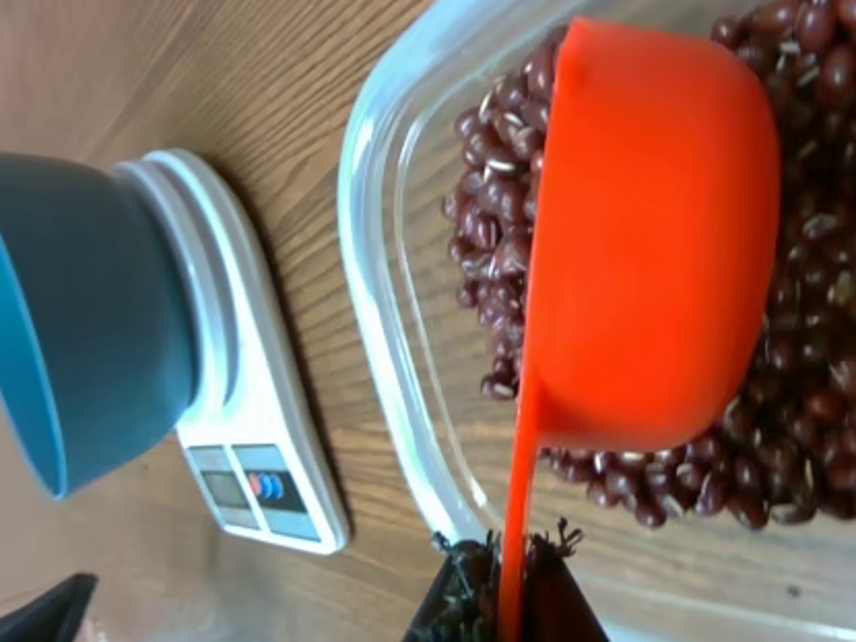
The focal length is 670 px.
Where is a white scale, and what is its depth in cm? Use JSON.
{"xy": [246, 430], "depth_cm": 34.1}
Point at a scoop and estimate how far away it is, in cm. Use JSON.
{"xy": [659, 195], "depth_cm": 8.4}
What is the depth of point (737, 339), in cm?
9.0
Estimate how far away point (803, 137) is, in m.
0.109
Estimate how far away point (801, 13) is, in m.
0.104
